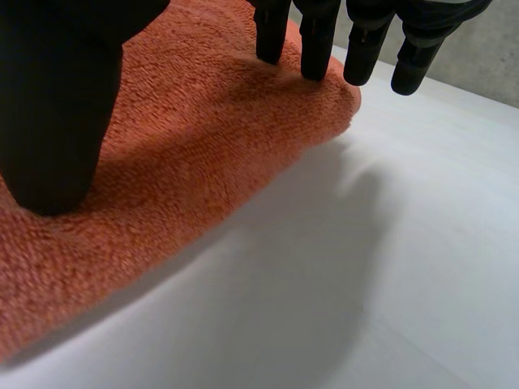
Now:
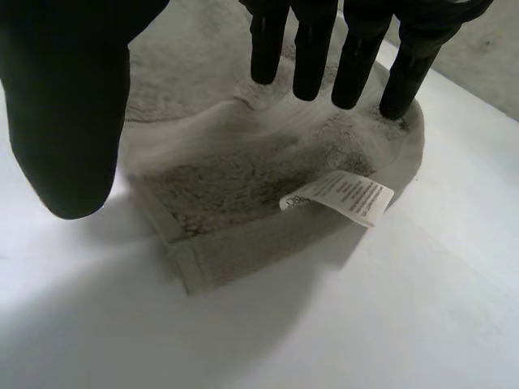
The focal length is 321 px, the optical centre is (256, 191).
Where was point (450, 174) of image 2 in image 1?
out of view
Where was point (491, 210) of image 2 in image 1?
out of view
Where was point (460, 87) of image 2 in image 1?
out of view
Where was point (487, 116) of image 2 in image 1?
out of view
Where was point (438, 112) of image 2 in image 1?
out of view
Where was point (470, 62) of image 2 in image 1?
out of view
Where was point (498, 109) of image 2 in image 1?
out of view
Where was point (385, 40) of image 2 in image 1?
[444, 83]
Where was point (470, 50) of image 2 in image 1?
out of view
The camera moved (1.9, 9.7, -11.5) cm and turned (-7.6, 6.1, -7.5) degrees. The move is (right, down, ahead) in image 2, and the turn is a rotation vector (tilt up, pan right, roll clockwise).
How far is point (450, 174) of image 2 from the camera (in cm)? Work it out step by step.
Match in image 1: out of view, so can't triangulate
Estimated depth ~ 27.2 cm
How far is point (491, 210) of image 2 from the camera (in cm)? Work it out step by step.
Match in image 1: out of view, so can't triangulate
Estimated depth ~ 25.6 cm
